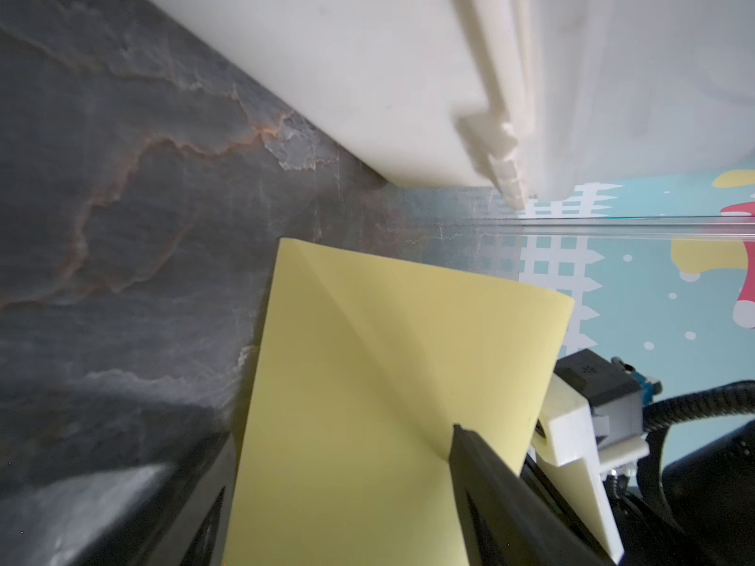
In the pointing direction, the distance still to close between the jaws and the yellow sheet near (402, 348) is 1.5 cm.
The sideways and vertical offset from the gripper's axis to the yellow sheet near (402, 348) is 2.0 cm to the right and 2.6 cm up.
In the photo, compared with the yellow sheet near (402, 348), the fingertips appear lower.
